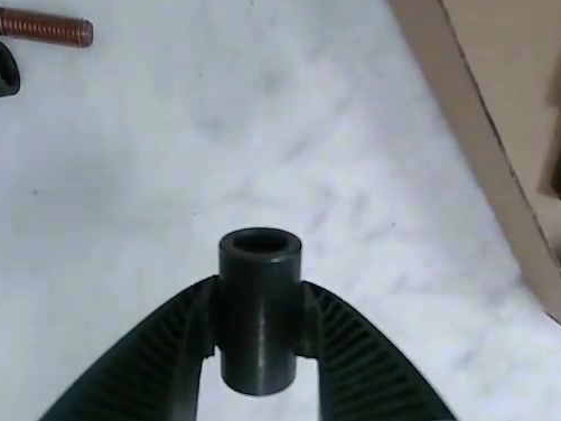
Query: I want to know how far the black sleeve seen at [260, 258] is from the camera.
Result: approx. 11.6 centimeters
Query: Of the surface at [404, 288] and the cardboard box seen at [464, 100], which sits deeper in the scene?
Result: the surface at [404, 288]
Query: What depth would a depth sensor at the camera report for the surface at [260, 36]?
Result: approx. 17.6 centimeters
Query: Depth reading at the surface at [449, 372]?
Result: approx. 20.5 centimeters
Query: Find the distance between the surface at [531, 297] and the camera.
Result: approx. 20.1 centimeters
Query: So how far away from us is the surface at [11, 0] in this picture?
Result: approx. 16.9 centimeters
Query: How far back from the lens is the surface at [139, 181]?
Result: approx. 18.3 centimeters
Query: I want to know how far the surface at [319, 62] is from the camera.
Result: approx. 17.9 centimeters
